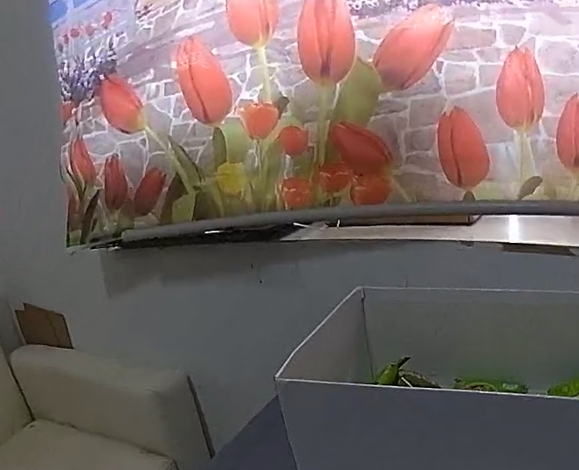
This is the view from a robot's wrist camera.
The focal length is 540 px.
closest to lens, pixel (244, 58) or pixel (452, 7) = pixel (452, 7)
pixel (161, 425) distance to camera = 98.3cm
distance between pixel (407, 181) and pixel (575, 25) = 28.8cm
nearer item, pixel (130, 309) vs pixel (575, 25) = pixel (575, 25)
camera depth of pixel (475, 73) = 59.2cm
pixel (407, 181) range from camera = 67.1cm
